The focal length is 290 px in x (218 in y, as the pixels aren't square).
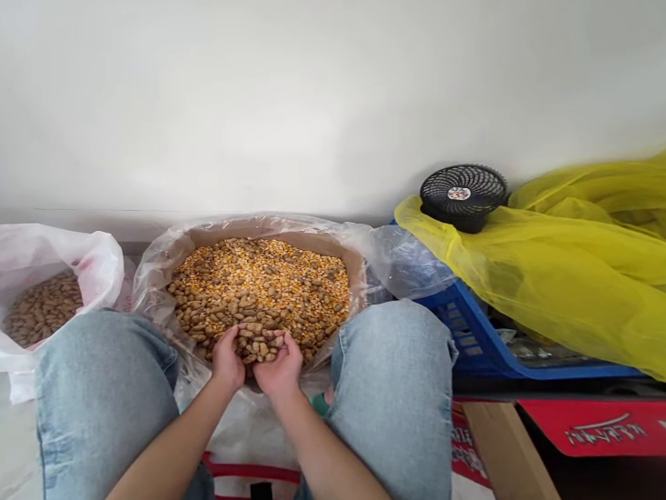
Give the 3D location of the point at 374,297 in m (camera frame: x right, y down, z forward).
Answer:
(0.077, 0.126, 0.630)

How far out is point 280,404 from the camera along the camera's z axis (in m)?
0.40

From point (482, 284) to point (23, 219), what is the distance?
987mm

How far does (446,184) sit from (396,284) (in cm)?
28.8

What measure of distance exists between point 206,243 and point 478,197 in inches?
24.44

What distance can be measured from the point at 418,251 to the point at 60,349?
1.947ft

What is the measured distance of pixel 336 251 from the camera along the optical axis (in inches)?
30.36

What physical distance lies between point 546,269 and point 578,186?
0.901ft

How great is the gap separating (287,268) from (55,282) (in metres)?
0.66

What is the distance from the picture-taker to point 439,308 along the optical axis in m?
0.64

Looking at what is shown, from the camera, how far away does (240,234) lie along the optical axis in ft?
2.35

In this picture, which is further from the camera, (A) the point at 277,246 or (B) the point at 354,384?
(A) the point at 277,246

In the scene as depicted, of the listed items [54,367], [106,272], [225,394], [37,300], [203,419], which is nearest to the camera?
[54,367]

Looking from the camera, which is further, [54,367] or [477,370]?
[477,370]

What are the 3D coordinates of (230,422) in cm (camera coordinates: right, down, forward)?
(-23.8, 53.1, 66.2)

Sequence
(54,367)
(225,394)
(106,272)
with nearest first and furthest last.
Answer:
(54,367) → (225,394) → (106,272)

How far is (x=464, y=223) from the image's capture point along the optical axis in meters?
0.65

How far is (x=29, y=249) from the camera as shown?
0.50 metres

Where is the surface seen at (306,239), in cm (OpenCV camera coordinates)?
(-7.2, -3.7, 75.1)

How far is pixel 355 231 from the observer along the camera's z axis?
2.101 feet

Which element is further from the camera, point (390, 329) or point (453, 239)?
point (453, 239)

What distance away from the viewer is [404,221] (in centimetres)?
61.7

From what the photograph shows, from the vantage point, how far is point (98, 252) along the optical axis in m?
0.55
